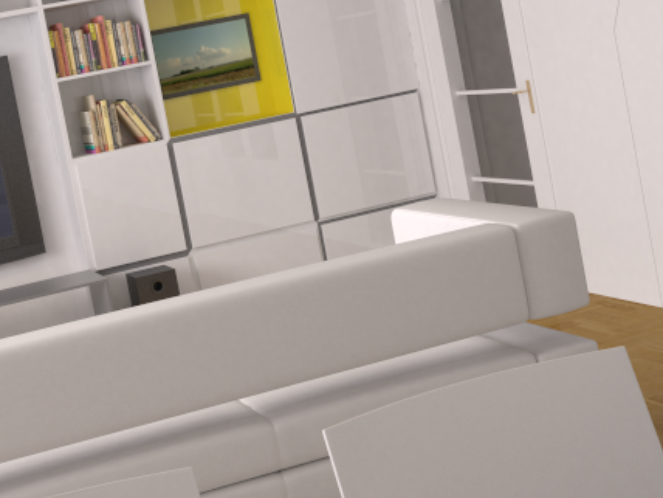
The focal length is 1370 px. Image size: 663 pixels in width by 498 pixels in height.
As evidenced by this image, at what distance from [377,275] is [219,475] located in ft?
2.09

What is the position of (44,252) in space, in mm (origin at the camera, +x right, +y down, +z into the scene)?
(-1529, 21, 7246)

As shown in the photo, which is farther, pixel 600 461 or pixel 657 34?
pixel 657 34

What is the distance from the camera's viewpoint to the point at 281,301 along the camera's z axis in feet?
11.3

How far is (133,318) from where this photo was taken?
3.32 meters

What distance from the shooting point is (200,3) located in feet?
24.7

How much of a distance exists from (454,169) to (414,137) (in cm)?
34

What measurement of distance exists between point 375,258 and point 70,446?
91cm

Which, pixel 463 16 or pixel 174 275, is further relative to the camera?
pixel 463 16

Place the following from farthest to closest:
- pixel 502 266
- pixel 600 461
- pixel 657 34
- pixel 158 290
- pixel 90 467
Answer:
pixel 158 290
pixel 657 34
pixel 502 266
pixel 90 467
pixel 600 461

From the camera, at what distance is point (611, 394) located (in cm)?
204

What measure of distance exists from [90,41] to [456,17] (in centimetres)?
201

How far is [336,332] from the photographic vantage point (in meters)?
3.51

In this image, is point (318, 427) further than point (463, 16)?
No

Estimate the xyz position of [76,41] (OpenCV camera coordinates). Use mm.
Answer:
(-1332, -1084, 7060)

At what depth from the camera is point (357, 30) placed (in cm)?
758

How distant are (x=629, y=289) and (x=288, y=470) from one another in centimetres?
316

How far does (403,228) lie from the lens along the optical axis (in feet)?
14.2

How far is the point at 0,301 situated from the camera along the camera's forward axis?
21.6 feet

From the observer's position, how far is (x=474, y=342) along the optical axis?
3921 mm

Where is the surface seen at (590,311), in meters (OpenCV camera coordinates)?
(1.13, 0.26, 6.27)

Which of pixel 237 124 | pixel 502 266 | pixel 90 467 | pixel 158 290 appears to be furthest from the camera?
pixel 237 124

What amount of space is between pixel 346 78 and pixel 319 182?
1.94 feet
